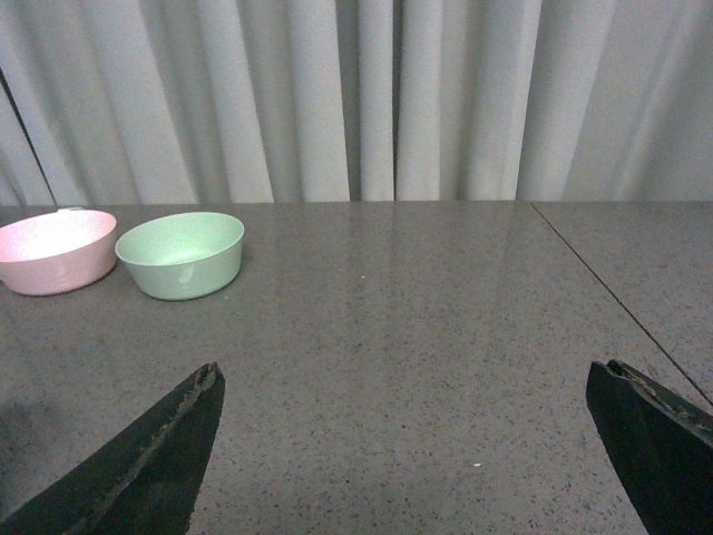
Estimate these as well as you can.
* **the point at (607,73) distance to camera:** 57 cm
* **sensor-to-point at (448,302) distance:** 41 cm
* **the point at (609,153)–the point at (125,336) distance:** 65 cm
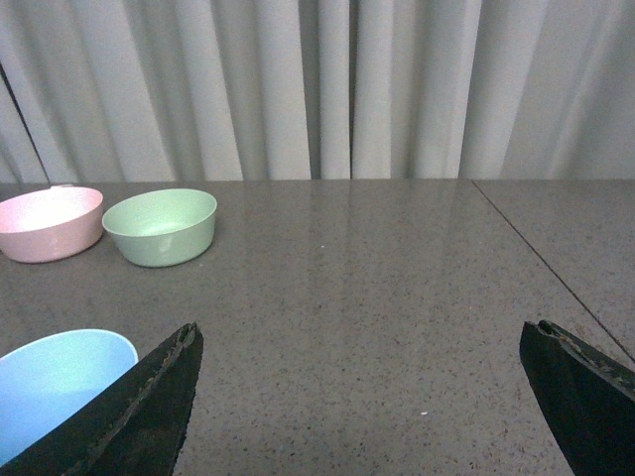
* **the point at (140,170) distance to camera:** 65 cm
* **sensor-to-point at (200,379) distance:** 29 cm
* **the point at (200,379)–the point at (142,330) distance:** 8 cm
